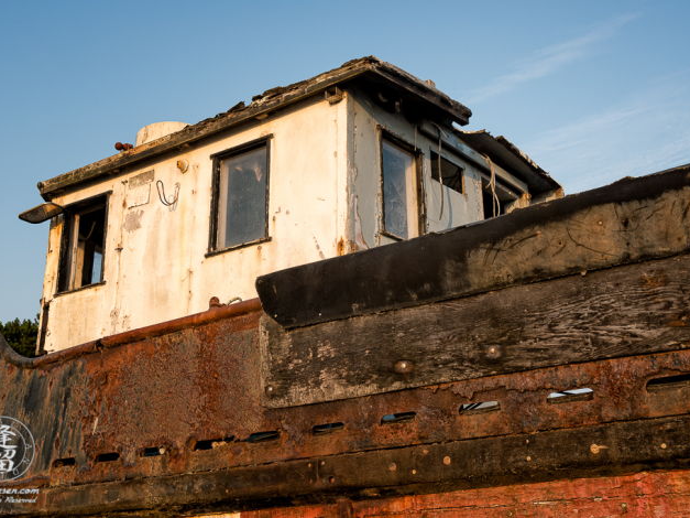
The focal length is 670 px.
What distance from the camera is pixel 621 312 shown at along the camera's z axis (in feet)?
8.96

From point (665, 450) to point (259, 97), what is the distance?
17.0 ft

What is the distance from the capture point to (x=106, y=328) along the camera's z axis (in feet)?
23.7

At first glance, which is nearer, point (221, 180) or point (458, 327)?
point (458, 327)

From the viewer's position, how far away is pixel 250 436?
3.63 meters

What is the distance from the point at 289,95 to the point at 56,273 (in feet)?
12.2

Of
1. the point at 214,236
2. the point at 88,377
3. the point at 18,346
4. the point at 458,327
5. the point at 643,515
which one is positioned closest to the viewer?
the point at 643,515

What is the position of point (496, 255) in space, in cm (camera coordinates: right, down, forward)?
(69, -2, 306)

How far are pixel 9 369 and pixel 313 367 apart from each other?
2.86 metres

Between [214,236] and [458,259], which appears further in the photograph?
[214,236]

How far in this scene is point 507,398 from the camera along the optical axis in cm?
290

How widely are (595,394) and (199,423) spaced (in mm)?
2165

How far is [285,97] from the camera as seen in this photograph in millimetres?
6458

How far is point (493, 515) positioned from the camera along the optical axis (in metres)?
2.93

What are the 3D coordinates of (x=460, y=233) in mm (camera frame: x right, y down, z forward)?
(551, -124, 3198)

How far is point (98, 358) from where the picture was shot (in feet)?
14.7

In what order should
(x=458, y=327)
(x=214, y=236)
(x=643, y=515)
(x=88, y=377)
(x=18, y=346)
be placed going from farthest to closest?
(x=18, y=346), (x=214, y=236), (x=88, y=377), (x=458, y=327), (x=643, y=515)

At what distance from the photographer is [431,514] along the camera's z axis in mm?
3095

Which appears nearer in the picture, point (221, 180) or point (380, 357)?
point (380, 357)

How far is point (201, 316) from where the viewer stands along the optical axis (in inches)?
157

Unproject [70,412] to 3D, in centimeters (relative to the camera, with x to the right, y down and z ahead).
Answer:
(-186, 104, 449)

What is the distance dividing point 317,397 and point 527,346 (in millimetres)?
1103

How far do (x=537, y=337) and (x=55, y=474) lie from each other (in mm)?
3347
